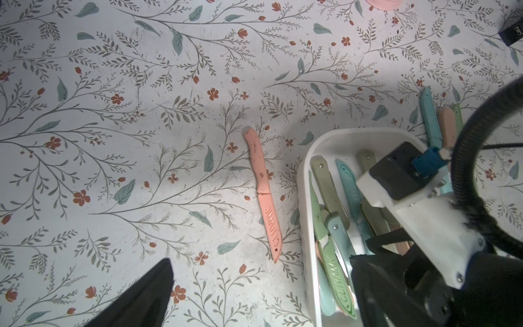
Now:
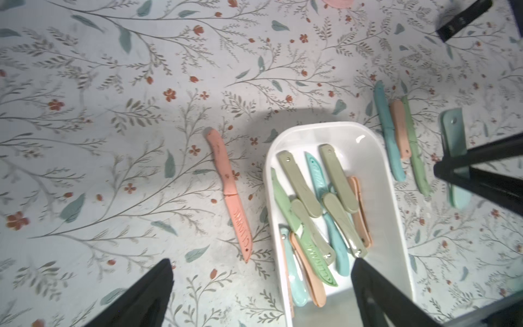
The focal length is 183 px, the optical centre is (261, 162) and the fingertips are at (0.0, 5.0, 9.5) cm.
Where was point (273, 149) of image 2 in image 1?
[312, 152]
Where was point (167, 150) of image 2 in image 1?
[207, 146]
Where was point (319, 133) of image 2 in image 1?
[359, 138]
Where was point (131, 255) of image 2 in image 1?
[170, 240]
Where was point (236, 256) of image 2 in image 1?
[265, 254]
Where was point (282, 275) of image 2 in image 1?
[314, 279]
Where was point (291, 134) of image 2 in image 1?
[331, 138]
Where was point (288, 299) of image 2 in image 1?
[318, 305]
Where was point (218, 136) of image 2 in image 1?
[255, 135]
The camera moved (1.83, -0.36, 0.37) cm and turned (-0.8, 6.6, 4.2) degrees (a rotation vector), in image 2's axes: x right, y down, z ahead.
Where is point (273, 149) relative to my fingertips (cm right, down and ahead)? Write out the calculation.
Same point in image 1: (312, 152)
Lens distortion: small
Corrected for the turn = (312, 152) rotated by (0.8, -6.6, -4.2) degrees = (289, 147)
Shift in x = 289 − 273 = 16 px
Pixels from centre = 289 − 261 = 28 px
Depth = (focal length × move right − pixels from centre × move ahead) ÷ shift = (183 × 1.83 − 28 × 0.37) ÷ 16 = (334.89 − 10.36) ÷ 16 = 324.53 ÷ 16 = 20.3 cm
Right of the camera = (x − centre x) × depth ÷ focal length = (273 − 261) × 20.3 ÷ 183 = 1.3 cm
Down from the camera = (y − centre y) × depth ÷ focal length = (149 − 162) × 20.3 ÷ 183 = -1.4 cm
From the fingertips = (right, down, depth) − fingertips = (1.3, -1.4, 20.3) − (0.0, 5.0, 9.5) = (1.3, -6.4, 10.8) cm
Would the fingertips close on that exact spot? no
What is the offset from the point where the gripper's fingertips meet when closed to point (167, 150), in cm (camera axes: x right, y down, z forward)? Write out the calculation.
Same point in image 1: (207, 146)
Lens distortion: small
Corrected for the turn = (207, 146) rotated by (0.8, -6.6, -4.2) degrees = (182, 148)
Shift in x = 182 − 167 = 15 px
Pixels from centre = 182 − 261 = -79 px
Depth = (focal length × move right − pixels from centre × move ahead) ÷ shift = (183 × 1.83 − (-79) × 0.37) ÷ 15 = (334.89 − (-29.23)) ÷ 15 = 364.12 ÷ 15 = 24.3 cm
Right of the camera = (x − centre x) × depth ÷ focal length = (167 − 261) × 24.3 ÷ 183 = -12.5 cm
Down from the camera = (y − centre y) × depth ÷ focal length = (150 − 162) × 24.3 ÷ 183 = -1.6 cm
From the fingertips = (right, down, depth) − fingertips = (-12.5, -1.6, 24.3) − (0.0, 5.0, 9.5) = (-12.5, -6.6, 14.8) cm
Would the fingertips close on that exact spot? no
